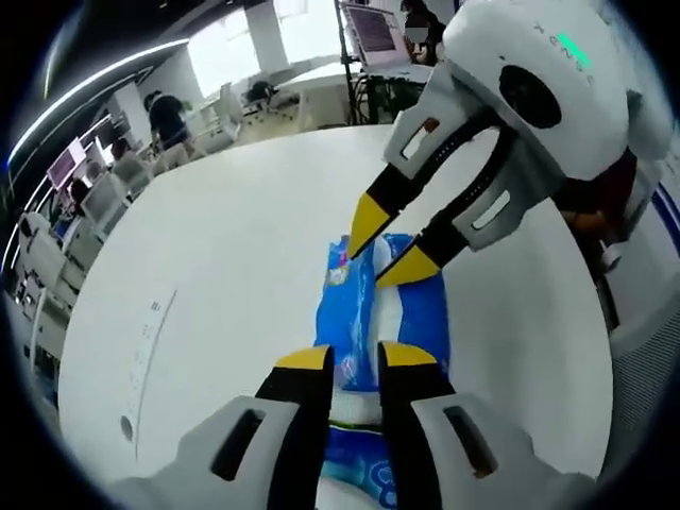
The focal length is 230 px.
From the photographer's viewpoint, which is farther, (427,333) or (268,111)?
(268,111)

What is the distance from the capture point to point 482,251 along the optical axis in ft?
0.720

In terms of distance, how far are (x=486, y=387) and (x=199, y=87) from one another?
578.6 cm

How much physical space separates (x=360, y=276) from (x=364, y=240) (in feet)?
0.102

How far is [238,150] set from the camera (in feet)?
1.709

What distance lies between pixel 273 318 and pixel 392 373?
0.159 meters

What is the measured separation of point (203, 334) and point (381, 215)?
0.228 m

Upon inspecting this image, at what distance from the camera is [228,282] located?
242 mm

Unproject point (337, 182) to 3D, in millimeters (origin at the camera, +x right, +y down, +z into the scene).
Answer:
(-18, -96, 334)

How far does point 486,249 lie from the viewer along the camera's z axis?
22.0cm

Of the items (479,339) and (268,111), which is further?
(268,111)

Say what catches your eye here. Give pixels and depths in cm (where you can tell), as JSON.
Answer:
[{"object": "blue soft pack", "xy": [373, 319], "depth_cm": 13.6}, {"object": "white table", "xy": [234, 267], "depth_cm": 25.6}, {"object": "thin printed strip", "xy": [143, 351]}]

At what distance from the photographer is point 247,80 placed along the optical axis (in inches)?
122.11

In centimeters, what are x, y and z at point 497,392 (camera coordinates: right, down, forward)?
(12.4, 12.3, 12.7)

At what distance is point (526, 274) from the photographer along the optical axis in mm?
190

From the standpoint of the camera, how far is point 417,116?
0.303 ft

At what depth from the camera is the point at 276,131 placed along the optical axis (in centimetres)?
268.8

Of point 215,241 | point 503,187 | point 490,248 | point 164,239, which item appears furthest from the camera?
point 164,239
